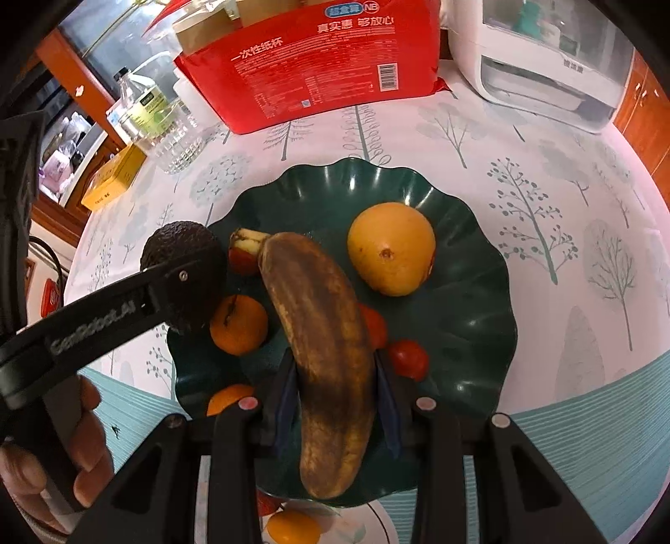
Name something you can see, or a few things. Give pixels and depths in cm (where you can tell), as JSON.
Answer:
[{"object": "avocado", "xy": [180, 247], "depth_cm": 13.0}, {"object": "plate", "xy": [473, 327], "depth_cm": 13.6}, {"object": "brown overripe banana", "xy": [327, 356], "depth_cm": 9.8}, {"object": "large yellow-orange fruit", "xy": [391, 248], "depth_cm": 12.7}, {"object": "mandarin", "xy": [238, 324], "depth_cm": 14.8}, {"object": "small orange fruit", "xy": [292, 527]}]

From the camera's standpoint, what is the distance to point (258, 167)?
0.817ft

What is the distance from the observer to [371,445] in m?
0.13

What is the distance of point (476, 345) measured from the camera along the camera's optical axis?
13.1cm

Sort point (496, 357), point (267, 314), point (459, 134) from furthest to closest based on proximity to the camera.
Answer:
point (459, 134) > point (267, 314) > point (496, 357)

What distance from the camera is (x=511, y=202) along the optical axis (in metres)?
0.17

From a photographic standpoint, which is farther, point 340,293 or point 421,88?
point 421,88

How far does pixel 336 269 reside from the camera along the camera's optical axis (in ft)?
0.36

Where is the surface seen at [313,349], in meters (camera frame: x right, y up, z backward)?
(-0.009, -0.024, -0.099)

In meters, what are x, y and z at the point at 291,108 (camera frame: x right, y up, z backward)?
(-0.053, 0.216, -0.249)

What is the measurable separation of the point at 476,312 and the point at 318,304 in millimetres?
99

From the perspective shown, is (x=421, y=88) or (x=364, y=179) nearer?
(x=364, y=179)

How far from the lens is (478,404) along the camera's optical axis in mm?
116

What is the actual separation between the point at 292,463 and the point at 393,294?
12.4cm

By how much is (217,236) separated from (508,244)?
23.5 centimetres

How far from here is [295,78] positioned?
0.672 ft

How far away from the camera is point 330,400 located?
9.7 centimetres

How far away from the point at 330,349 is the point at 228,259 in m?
0.12
